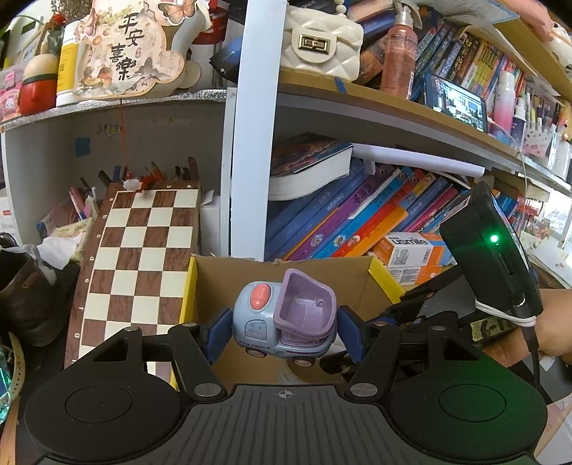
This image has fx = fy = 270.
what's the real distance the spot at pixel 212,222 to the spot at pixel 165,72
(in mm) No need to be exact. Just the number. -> 218
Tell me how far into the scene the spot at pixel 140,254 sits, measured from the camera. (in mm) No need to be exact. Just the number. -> 282
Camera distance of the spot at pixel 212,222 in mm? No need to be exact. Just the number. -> 369
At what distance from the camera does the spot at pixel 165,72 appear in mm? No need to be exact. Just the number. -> 195
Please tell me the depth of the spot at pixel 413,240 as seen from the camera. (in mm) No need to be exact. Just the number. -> 415
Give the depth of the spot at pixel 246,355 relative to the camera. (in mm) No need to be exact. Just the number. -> 321
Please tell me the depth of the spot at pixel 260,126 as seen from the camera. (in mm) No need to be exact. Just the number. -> 247
